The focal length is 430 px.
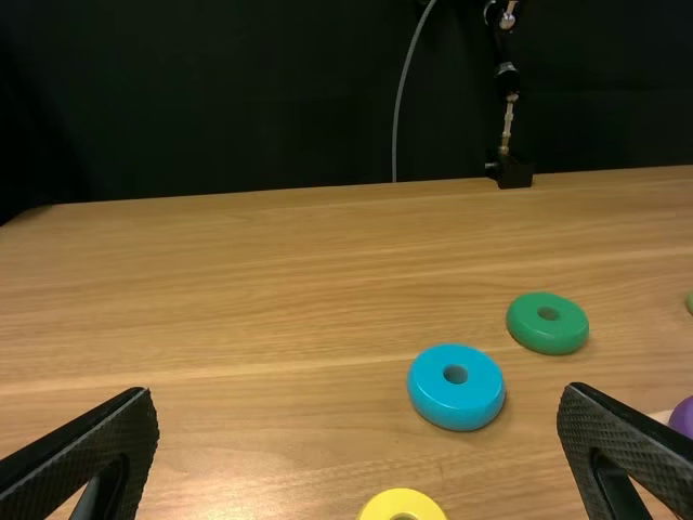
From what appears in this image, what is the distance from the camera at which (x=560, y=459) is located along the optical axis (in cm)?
23.8

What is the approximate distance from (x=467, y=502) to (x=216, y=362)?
194mm

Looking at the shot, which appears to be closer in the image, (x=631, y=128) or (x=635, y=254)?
(x=635, y=254)

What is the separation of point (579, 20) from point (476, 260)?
1.520 ft

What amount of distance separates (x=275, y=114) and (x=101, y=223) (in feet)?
0.952

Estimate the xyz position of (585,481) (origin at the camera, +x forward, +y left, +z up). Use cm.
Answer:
(7.1, -4.0, -3.8)

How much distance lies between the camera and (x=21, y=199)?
57.9cm

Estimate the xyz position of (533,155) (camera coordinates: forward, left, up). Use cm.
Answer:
(72.2, -31.3, 17.6)

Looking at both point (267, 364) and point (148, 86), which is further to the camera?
point (148, 86)

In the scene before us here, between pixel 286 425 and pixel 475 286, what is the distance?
0.696 feet

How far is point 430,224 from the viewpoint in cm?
49.7

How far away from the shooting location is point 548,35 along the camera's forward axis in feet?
2.074

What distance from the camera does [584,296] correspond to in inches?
14.50

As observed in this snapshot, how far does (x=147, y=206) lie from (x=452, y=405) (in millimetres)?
493

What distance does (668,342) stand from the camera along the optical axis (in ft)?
1.031

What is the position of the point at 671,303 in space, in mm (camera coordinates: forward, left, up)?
(355, -272, -39)

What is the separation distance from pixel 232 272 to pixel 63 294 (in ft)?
0.521

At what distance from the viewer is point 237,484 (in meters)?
0.232

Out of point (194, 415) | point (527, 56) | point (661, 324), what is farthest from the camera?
point (527, 56)

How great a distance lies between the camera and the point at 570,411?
0.250 ft

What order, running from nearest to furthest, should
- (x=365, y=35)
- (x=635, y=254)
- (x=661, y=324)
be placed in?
(x=661, y=324)
(x=635, y=254)
(x=365, y=35)

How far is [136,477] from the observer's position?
0.074 m

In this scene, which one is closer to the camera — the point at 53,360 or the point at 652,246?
the point at 53,360
